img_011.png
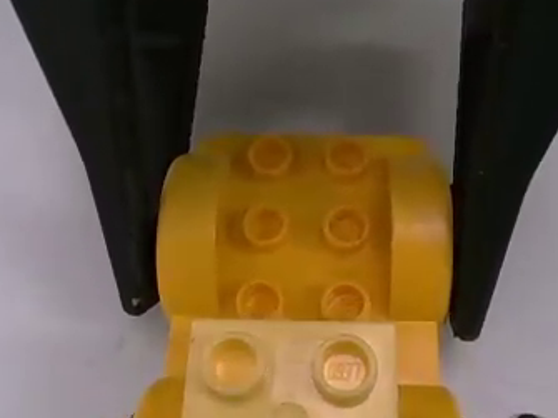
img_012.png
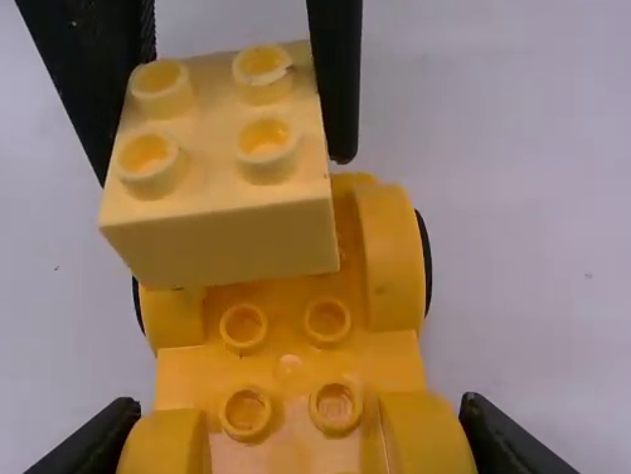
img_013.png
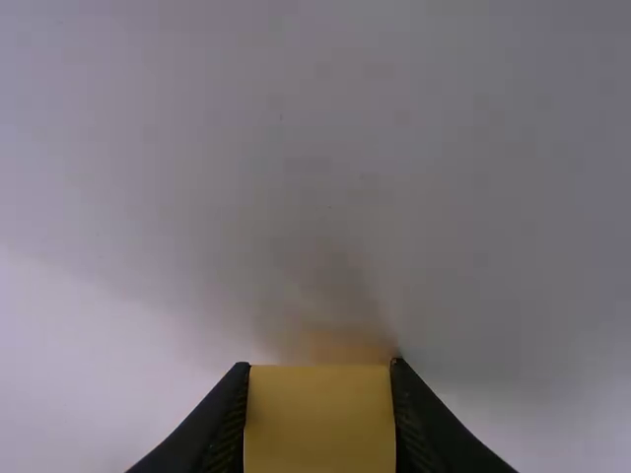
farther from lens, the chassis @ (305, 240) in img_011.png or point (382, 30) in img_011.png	Point (382, 30) in img_011.png
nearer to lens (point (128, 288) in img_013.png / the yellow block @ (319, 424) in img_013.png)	The yellow block @ (319, 424) in img_013.png
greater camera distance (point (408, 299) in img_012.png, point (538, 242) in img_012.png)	Point (538, 242) in img_012.png
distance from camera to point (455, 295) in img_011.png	12 cm
